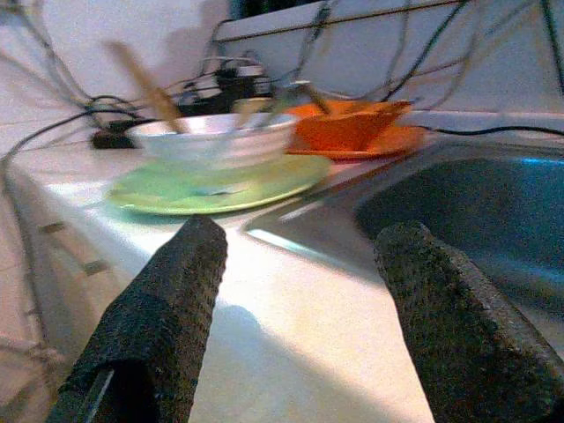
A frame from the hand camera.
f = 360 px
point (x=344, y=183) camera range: 35.7cm
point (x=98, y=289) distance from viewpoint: 40.5cm
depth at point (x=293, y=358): 14.9cm
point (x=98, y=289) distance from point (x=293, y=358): 33.7cm
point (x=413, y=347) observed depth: 8.4cm
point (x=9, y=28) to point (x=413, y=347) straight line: 81.7cm
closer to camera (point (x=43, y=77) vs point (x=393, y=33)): point (x=393, y=33)
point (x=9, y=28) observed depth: 61.9cm
